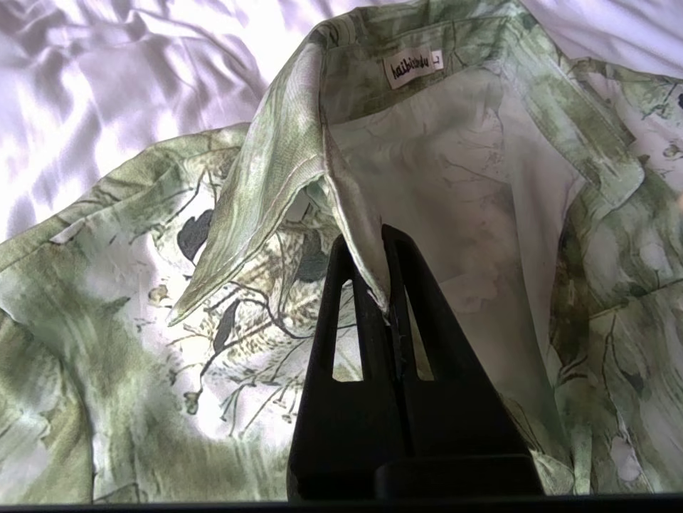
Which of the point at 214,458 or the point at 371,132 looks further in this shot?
the point at 371,132

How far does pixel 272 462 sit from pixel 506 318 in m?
0.15

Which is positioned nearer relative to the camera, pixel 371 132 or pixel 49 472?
pixel 49 472

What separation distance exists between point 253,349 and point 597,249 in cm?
21.7

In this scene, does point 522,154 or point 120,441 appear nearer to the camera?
point 120,441

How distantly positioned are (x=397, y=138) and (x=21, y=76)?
0.715ft

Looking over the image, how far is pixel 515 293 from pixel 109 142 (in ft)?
0.79

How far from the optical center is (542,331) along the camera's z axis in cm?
25.6

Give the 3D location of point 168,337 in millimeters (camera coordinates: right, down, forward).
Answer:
(-88, 41, 232)

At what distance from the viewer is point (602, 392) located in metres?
0.25

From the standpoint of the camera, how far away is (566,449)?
0.734 feet

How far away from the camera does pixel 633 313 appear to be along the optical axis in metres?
0.28

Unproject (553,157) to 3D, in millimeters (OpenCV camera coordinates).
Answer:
(134, -63, 296)

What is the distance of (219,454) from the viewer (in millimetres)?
222

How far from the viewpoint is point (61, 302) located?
0.22 metres

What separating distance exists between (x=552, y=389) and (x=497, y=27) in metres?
0.21

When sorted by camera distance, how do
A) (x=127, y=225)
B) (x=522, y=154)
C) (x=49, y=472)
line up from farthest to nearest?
(x=522, y=154)
(x=127, y=225)
(x=49, y=472)

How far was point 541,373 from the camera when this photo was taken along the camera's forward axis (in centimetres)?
24.6

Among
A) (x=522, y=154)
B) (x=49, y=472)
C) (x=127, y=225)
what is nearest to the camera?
(x=49, y=472)

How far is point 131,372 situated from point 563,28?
37.8 centimetres

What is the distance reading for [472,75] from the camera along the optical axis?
29.3 cm

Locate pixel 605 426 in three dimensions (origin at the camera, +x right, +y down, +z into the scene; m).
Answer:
(0.140, 0.090, 0.246)

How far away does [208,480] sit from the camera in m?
0.22
